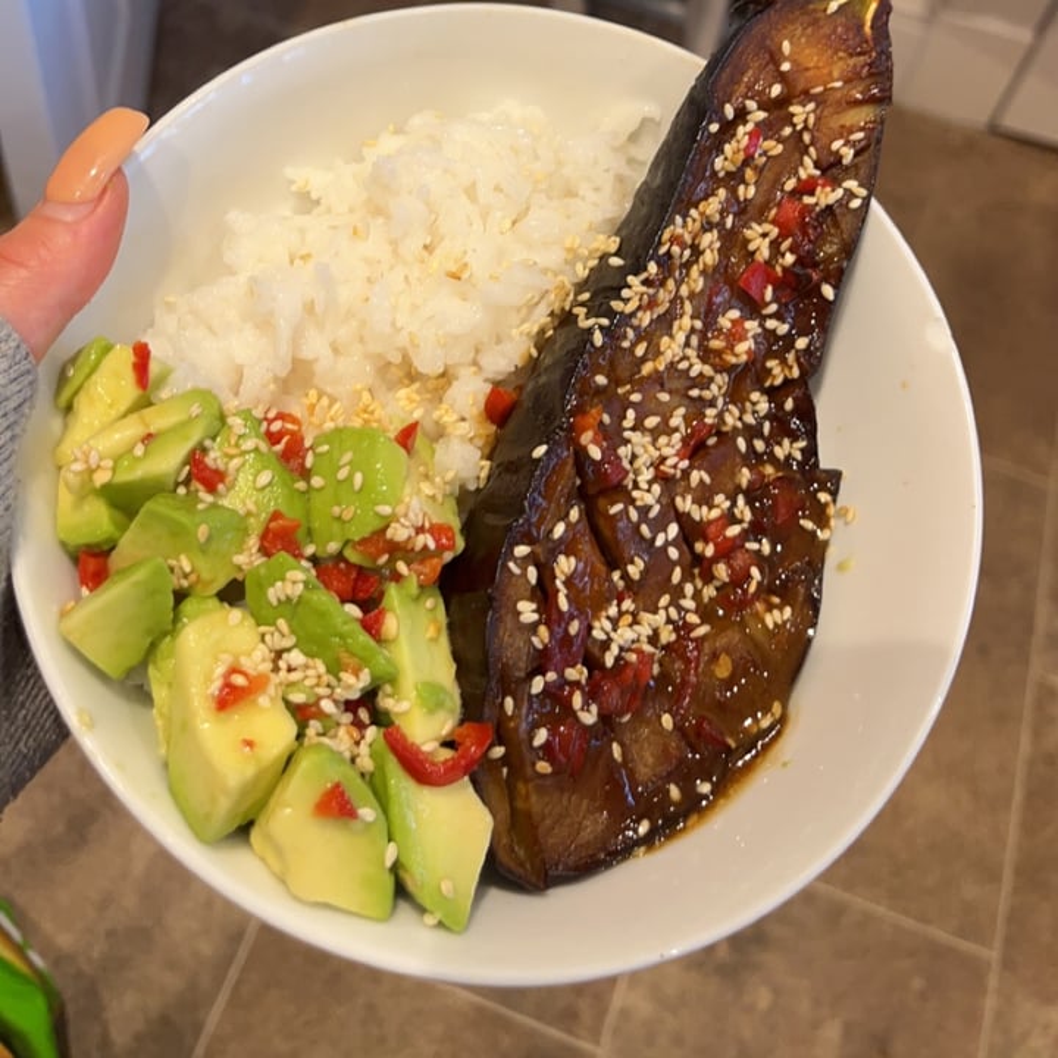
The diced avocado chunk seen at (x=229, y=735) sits 290 mm from the camera.
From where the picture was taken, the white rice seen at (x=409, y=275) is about 352 mm away.
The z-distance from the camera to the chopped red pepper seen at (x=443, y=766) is 299 mm.
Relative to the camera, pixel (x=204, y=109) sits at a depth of 336 mm.
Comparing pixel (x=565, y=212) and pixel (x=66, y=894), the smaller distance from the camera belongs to pixel (x=565, y=212).
